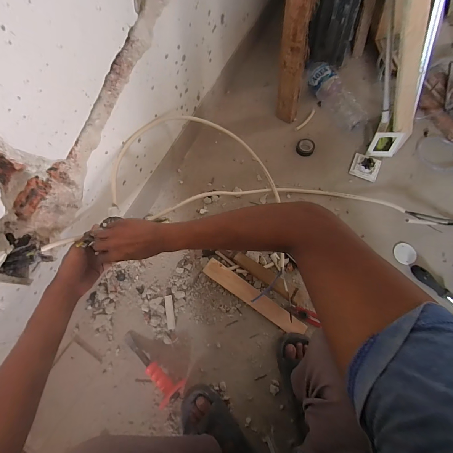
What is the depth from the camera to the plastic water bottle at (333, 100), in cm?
85.6
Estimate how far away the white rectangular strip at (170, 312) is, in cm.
67.4
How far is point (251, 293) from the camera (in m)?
0.675
